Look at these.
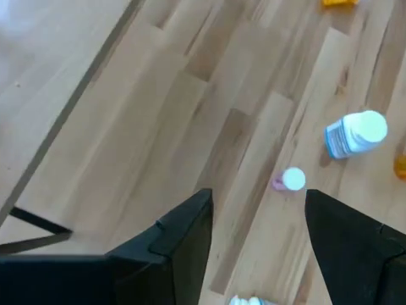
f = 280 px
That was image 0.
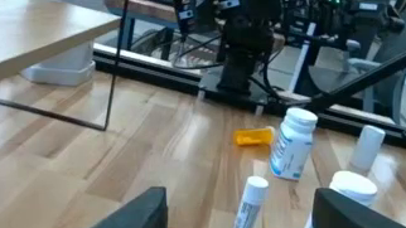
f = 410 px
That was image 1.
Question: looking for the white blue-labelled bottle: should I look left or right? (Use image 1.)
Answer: right

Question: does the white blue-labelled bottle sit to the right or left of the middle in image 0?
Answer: right

